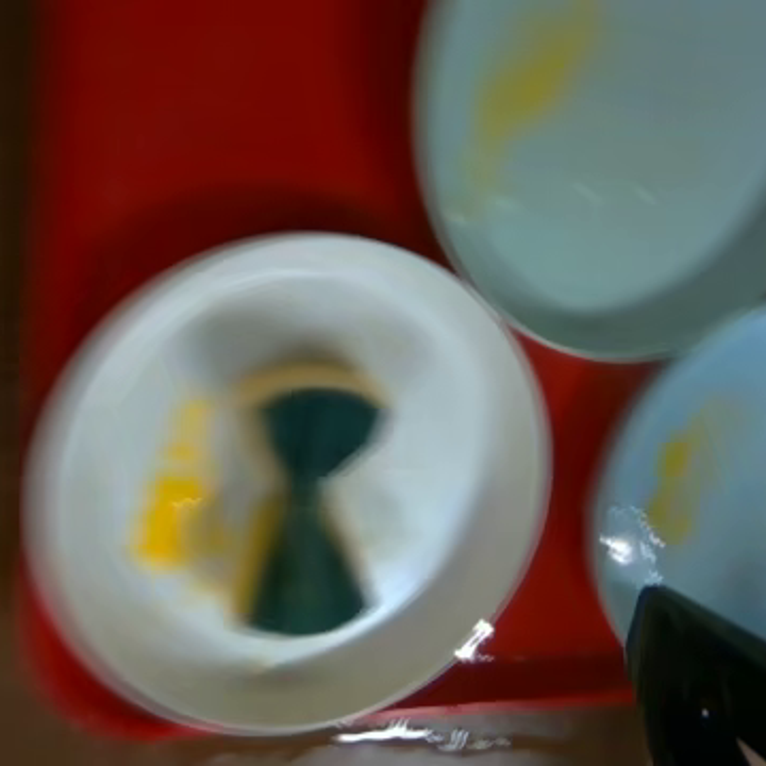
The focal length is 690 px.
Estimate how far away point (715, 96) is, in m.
0.269
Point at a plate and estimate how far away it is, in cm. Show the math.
Location: (284, 296)
Opposite edges: (98, 672), (474, 296)
Apparent size = sqrt((474 - 98)^2 + (672 - 296)^2) = 532 px
Real size ≈ 18.9 cm
Distance = focal length * real size / apparent size = 690 * 18.9 / 532 = 24.5 cm
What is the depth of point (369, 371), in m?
0.263
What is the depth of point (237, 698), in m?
0.268
